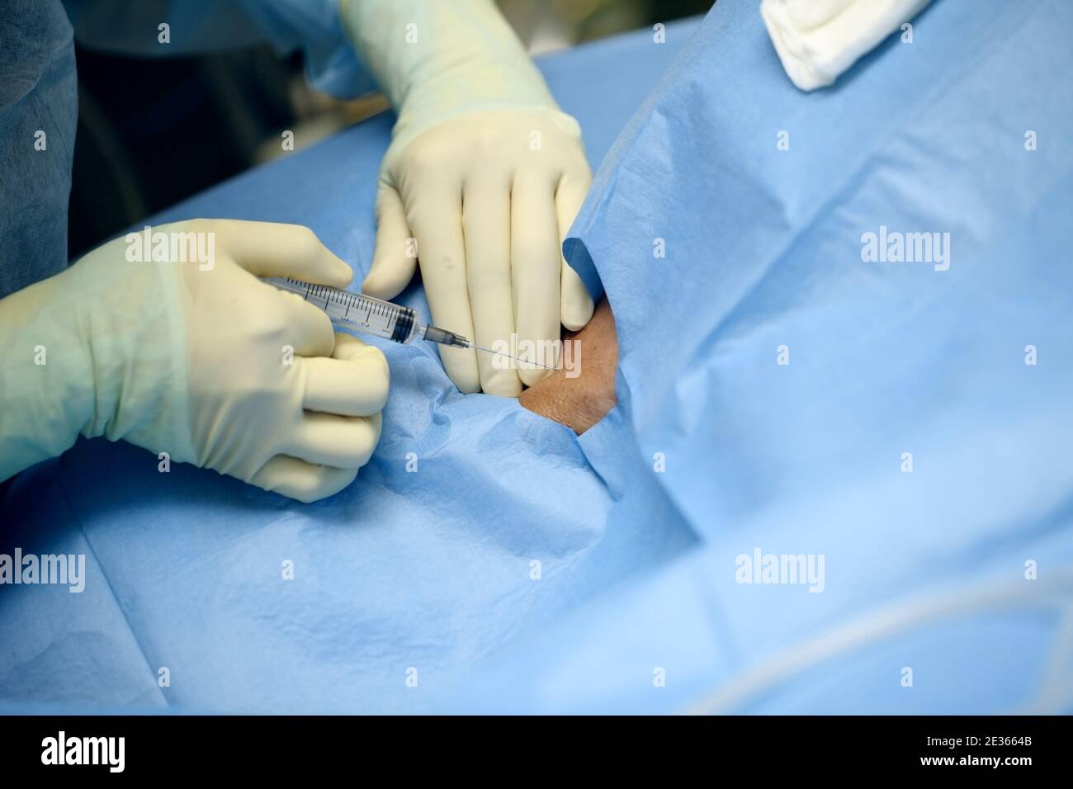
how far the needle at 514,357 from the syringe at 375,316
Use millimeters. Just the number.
63
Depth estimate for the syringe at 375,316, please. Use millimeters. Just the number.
553
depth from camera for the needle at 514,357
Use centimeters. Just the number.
55.9
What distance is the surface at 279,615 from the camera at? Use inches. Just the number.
19.6
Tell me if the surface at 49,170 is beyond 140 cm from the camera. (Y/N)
N
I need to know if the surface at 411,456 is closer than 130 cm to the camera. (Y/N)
Y
